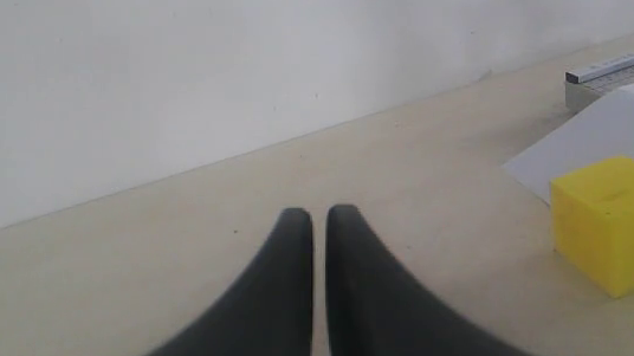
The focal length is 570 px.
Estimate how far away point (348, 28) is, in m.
0.681
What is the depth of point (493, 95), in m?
0.690
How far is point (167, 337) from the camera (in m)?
0.427
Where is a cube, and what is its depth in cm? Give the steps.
Pixel: (622, 217)
Edge pixels: (621, 156), (621, 295)
Size in pixels = 295 - 156 = 139 px
Real size ≈ 9.3 cm
Distance from the camera = focal length * real size / size in pixels = 570 * 9.3 / 139 = 38.1 cm
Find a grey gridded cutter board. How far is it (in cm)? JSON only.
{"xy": [583, 92], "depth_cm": 57.3}
